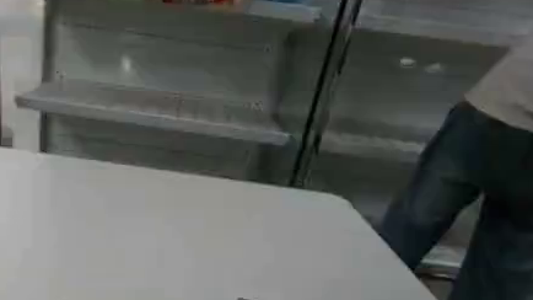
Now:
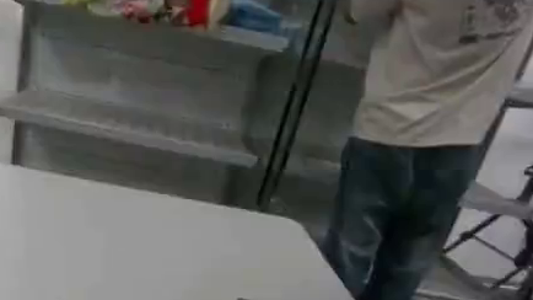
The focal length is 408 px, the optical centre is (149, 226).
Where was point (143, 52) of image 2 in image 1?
[166, 34]
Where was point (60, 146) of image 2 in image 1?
[87, 136]
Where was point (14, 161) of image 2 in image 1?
[40, 151]
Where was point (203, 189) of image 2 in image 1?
[233, 172]
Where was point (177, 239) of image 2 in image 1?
[220, 222]
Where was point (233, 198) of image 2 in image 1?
[268, 177]
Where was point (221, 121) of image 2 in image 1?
[250, 100]
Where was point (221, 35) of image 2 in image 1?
[249, 9]
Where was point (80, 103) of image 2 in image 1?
[105, 91]
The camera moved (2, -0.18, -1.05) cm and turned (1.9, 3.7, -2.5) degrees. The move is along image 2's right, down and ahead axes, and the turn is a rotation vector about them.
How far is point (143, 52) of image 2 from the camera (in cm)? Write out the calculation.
Match in image 1: (166, 34)
Lens distortion: small
Corrected for the turn = (166, 34) rotated by (-1.9, -3.7, 2.5) degrees = (148, 51)
Disparity in x = 148 - 143 = 5 px, too small to triangulate
Depth by eye ≈ 156.0 cm
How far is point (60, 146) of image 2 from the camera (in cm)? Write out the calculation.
Match in image 1: (87, 136)
Lens distortion: small
Corrected for the turn = (87, 136) rotated by (-1.9, -3.7, 2.5) degrees = (64, 146)
Disparity in x = 64 - 60 = 4 px, too small to triangulate
Depth by eye ≈ 171.4 cm
